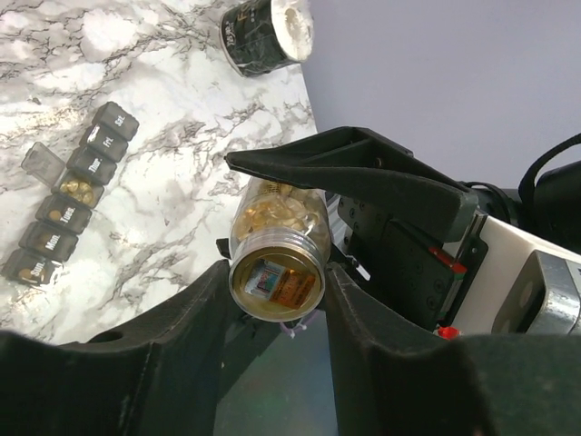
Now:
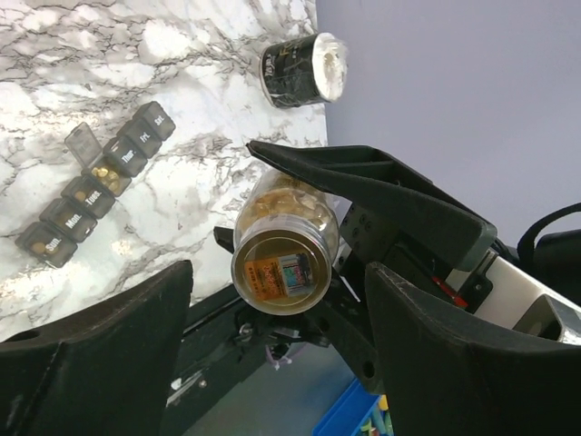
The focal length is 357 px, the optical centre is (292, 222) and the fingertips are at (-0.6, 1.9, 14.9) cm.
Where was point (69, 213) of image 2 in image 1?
[47, 235]
